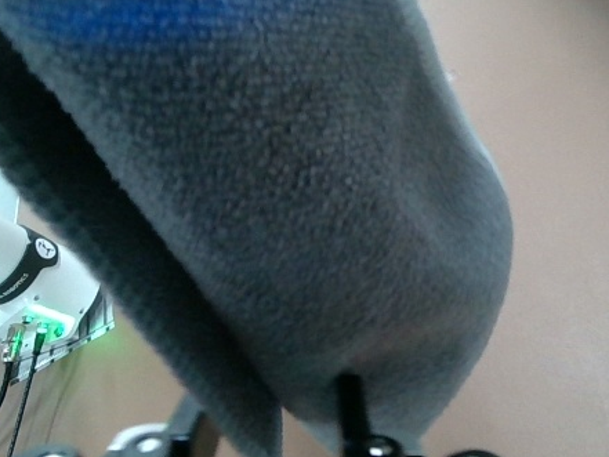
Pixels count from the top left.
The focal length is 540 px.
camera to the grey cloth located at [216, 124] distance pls 98 millimeters
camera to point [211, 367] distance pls 127 millimeters
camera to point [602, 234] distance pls 558 millimeters
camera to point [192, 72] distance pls 92 millimeters
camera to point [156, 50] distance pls 88 millimeters
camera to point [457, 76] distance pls 756 millimeters
